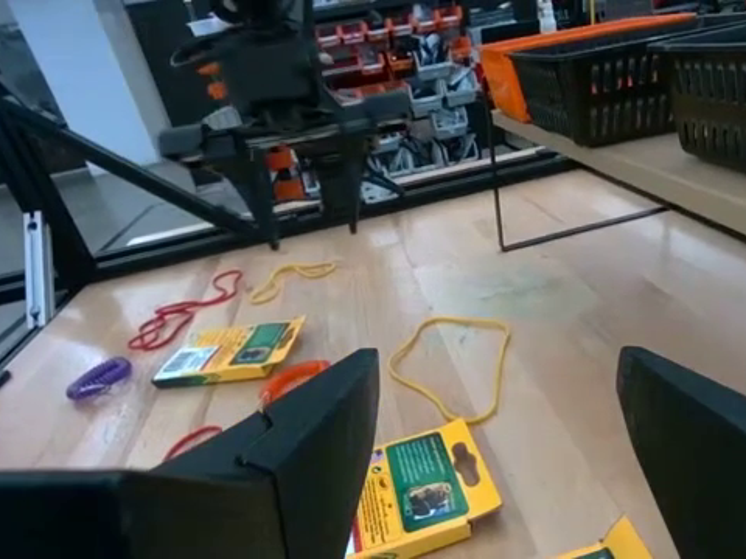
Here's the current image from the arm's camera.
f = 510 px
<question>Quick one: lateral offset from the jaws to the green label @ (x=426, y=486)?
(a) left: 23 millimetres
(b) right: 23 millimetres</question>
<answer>a</answer>
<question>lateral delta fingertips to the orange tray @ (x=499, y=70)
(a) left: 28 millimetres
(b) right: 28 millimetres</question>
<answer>b</answer>
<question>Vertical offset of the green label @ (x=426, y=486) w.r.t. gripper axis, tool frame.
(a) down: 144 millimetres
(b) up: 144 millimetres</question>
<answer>a</answer>
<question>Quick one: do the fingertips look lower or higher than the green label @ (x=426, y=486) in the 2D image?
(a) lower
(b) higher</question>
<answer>b</answer>
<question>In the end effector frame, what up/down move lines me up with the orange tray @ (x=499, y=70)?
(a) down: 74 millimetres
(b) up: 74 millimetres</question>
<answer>b</answer>
